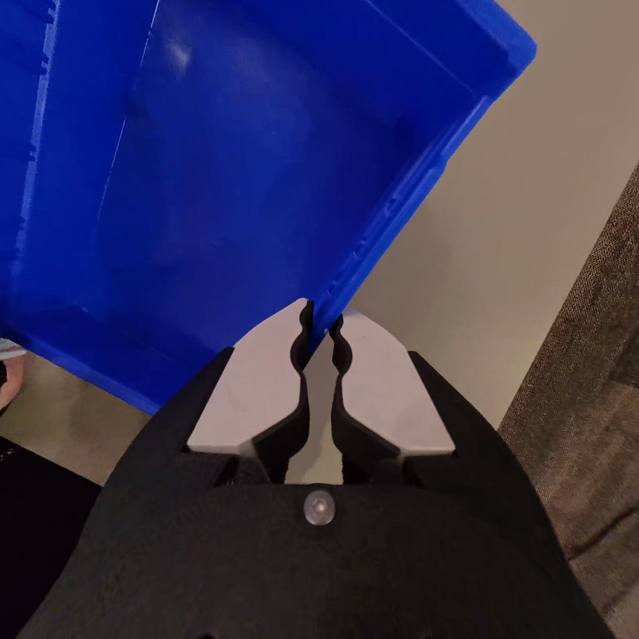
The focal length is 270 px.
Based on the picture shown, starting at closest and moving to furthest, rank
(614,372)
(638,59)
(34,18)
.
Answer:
1. (34,18)
2. (638,59)
3. (614,372)

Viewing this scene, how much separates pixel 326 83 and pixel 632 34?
194 mm

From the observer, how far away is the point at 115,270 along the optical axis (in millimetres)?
221

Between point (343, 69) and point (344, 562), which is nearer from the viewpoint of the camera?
point (344, 562)

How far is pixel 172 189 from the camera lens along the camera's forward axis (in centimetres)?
19.9

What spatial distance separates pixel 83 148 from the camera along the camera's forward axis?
178mm

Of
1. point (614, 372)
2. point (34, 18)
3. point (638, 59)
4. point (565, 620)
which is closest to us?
point (565, 620)

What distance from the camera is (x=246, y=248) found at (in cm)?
20.6

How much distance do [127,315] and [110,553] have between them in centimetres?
22.9

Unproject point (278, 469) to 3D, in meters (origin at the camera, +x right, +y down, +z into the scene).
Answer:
(-0.040, 0.147, 0.263)

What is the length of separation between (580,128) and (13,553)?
2.191ft

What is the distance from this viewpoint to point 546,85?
0.181m

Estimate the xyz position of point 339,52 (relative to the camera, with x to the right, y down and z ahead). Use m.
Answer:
(0.011, -0.145, 0.145)

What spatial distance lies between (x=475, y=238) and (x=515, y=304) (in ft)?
0.197

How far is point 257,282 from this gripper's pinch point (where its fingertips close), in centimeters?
8.8

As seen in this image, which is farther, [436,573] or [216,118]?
[216,118]

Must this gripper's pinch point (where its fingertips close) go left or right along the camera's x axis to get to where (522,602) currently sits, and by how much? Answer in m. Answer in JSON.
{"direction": "right", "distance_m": 0.030}

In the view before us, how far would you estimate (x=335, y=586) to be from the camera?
0.041 m

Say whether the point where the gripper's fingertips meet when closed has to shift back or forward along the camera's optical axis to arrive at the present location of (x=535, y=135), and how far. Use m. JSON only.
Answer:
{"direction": "forward", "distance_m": 0.043}

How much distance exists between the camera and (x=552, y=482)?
1020 mm

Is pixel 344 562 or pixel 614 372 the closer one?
pixel 344 562

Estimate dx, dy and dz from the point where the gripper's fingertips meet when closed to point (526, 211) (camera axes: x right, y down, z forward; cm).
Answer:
(15.1, -7.1, 5.2)

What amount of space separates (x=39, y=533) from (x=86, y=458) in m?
0.095

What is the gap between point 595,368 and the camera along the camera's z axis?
0.916 metres

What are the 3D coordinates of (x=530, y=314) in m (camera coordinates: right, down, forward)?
(0.163, -0.004, 0.208)

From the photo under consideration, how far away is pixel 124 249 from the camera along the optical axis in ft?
0.706

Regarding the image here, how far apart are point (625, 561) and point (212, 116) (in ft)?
6.074
